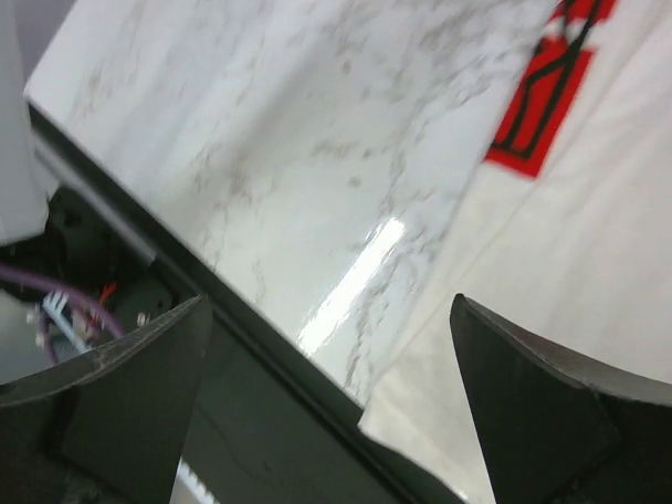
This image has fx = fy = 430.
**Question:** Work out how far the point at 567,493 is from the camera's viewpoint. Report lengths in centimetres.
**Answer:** 7.8 centimetres

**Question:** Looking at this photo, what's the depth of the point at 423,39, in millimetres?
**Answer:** 356 millimetres

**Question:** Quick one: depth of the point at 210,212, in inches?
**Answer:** 15.9 inches

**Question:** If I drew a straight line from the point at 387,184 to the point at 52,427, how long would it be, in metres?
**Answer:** 0.309 metres

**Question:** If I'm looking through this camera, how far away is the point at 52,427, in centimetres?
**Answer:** 6.8 centimetres

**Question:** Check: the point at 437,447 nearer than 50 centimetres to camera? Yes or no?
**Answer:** Yes

